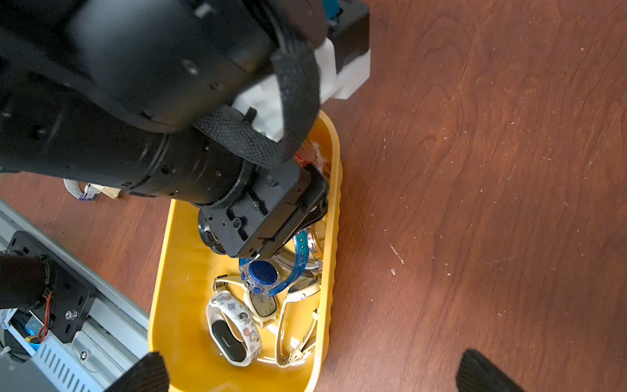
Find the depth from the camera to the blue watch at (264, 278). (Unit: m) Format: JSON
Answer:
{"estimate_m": 0.268}
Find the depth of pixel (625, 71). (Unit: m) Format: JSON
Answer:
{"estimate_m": 0.250}
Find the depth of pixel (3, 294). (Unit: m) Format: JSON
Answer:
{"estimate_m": 0.344}
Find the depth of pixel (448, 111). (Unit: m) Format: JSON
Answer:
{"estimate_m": 0.287}
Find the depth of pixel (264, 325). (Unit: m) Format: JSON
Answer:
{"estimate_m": 0.286}
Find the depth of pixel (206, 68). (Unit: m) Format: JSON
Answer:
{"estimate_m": 0.098}
